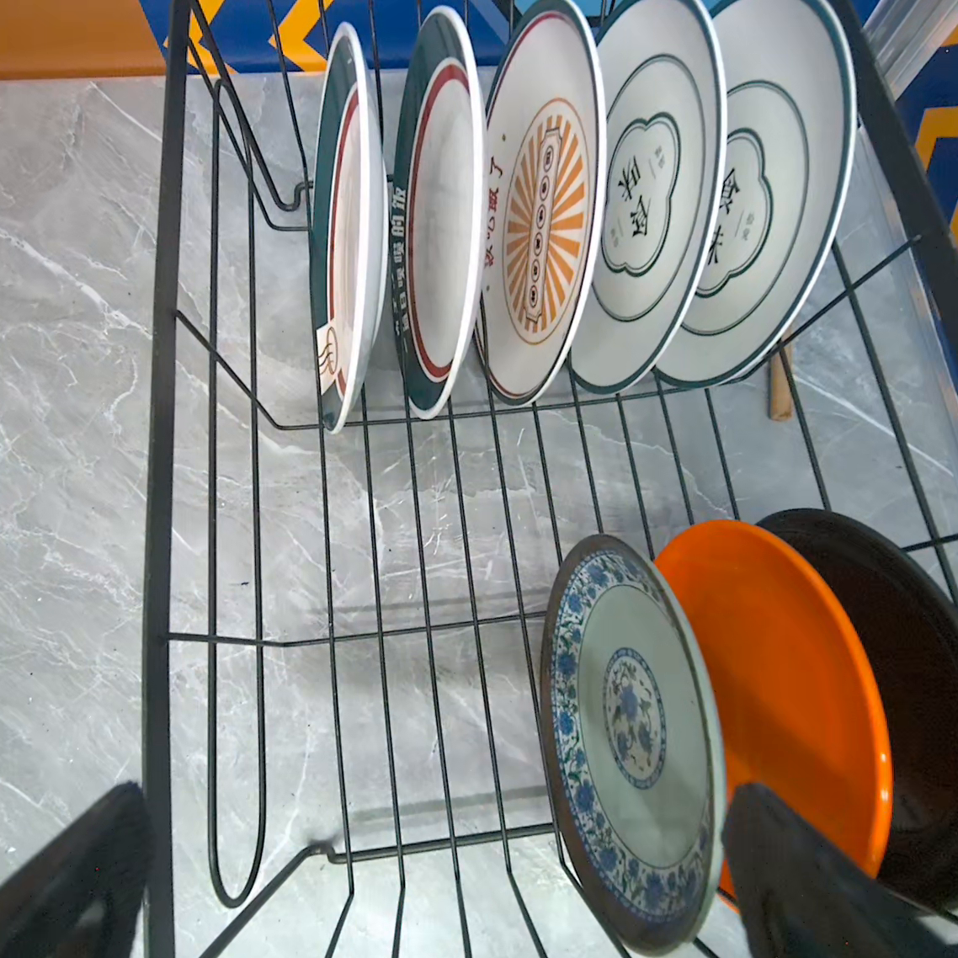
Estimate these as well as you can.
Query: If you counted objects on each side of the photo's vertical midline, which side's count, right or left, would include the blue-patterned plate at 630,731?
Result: right
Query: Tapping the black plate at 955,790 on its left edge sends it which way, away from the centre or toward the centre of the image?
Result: away from the centre
